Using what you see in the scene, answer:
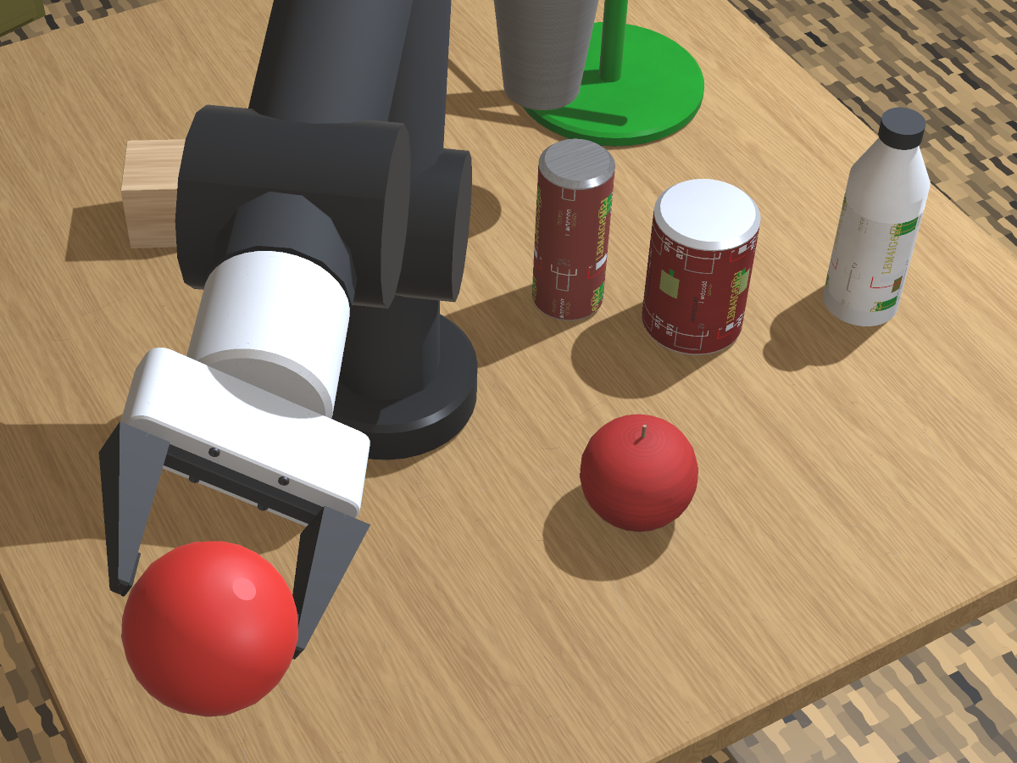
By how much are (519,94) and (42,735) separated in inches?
33.61

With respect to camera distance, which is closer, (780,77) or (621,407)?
(621,407)

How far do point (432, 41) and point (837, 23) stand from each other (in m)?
1.68

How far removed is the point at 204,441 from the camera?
2.493 feet

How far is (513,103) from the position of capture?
1454mm

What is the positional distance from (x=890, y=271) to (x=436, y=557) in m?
0.39

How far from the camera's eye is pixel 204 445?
76.1 centimetres

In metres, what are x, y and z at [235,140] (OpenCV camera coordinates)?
(-0.136, -0.120, 0.864)

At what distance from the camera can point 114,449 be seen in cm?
74.2

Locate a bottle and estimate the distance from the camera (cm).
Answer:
(879, 223), 121.0 cm

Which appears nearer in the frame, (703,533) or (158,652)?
(158,652)

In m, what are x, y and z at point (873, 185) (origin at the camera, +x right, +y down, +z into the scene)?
(0.252, -0.135, 1.197)

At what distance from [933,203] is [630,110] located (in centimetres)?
25.6

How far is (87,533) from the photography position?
113.1 cm

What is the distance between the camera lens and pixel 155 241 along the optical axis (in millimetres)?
1316

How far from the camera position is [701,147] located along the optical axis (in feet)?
4.66

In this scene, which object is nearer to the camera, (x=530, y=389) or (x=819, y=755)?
(x=530, y=389)

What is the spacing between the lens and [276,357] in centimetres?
78.3
